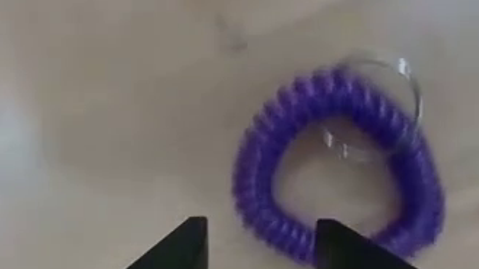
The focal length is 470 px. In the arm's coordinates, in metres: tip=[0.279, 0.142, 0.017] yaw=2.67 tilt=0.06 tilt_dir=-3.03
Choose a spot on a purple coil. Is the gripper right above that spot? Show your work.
Purple coil: at (329, 93)
Spot straight below the gripper: (264, 218)
Offset right in the picture ≈ 0.014 m
Offset up in the picture ≈ 0.033 m
Picture right, in the arm's axes = (cos(yaw), sin(yaw)) = (cos(2.67), sin(2.67)) = (-0.891, 0.454)
Picture up, in the arm's axes = (-sin(yaw), cos(yaw)) = (-0.454, -0.891)
Move = offset right × picture right + offset up × picture up = 0.014 × (-0.891, 0.454) + 0.033 × (-0.454, -0.891) = (-0.027, -0.023) m
Target = tip + move = (0.279, 0.142) + (-0.027, -0.023) = (0.252, 0.119) m
Distance to move = √((-0.027)² + (-0.023)²) = 0.035 m
Lined up (within 0.02 m)? 0.035 ≥ 0.02, so no
